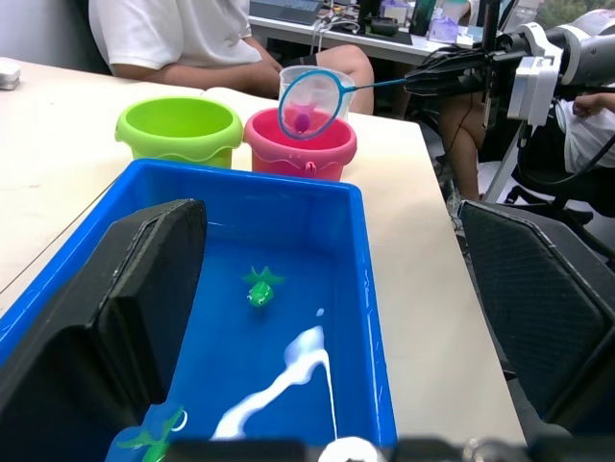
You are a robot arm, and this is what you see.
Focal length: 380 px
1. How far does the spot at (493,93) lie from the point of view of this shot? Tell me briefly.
It's roughly 372 millimeters from the lens.
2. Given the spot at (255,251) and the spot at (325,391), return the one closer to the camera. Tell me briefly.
The nearer one is the spot at (325,391).
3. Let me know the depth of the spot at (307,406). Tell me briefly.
About 233 millimeters.
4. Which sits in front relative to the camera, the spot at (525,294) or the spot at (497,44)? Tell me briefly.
That would be the spot at (525,294).
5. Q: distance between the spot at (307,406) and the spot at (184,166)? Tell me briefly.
I'd say 210 millimeters.
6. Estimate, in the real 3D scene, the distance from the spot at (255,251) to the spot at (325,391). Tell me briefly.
approx 141 millimeters
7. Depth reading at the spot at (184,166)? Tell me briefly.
Estimated at 316 millimeters.
